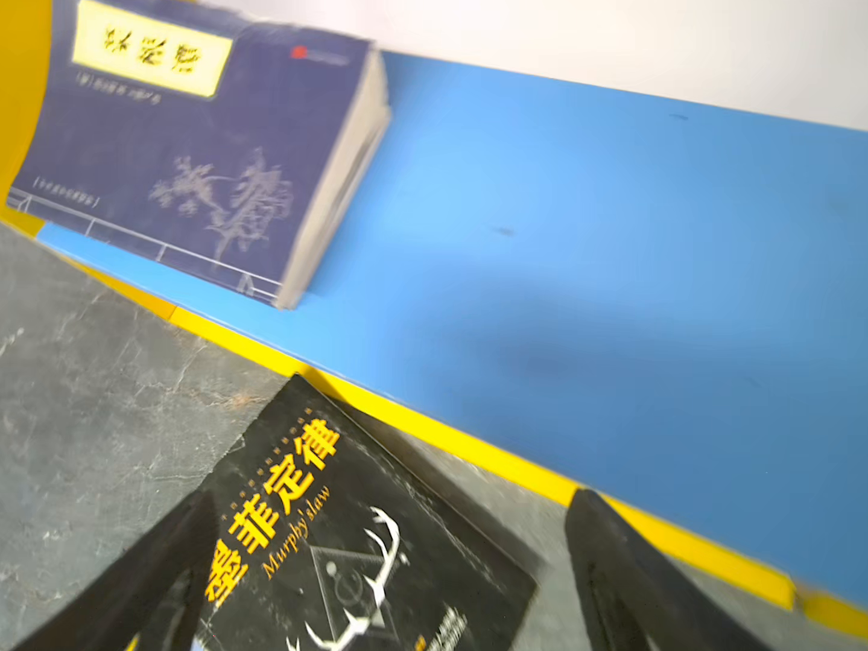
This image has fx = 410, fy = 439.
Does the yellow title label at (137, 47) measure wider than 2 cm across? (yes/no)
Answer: Yes.
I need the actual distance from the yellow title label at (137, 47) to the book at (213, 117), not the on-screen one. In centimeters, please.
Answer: 6.6 cm.
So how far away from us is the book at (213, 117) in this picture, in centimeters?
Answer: 21.0 cm.
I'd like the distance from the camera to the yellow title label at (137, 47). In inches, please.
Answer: 8.9 in.
